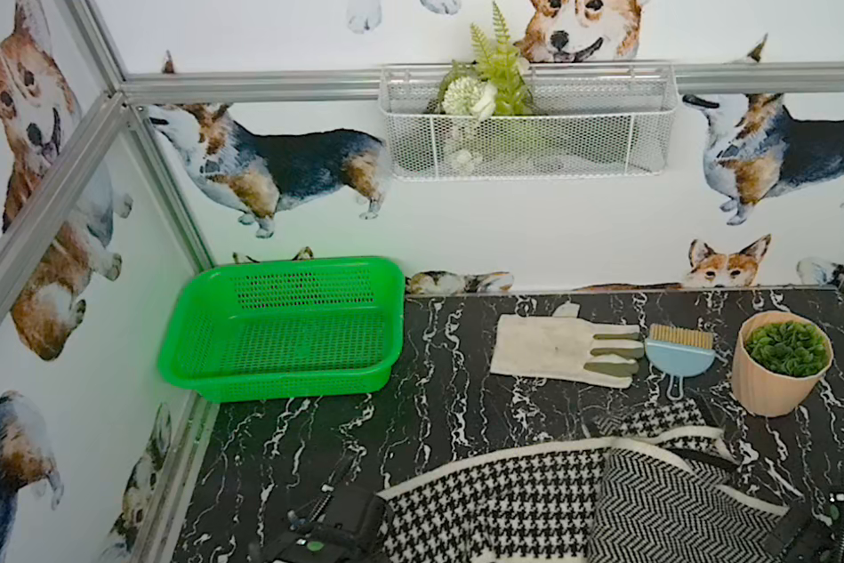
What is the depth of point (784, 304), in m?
1.236
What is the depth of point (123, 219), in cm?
96.5
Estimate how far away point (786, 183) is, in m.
1.117
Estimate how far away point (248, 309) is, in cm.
121.1
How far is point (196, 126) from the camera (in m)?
1.007
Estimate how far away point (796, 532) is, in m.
0.784
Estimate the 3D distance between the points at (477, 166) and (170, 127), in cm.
48.4
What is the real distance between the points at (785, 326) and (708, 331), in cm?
16.9
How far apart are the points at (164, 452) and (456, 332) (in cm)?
51.6
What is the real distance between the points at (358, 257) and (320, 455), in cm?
36.7
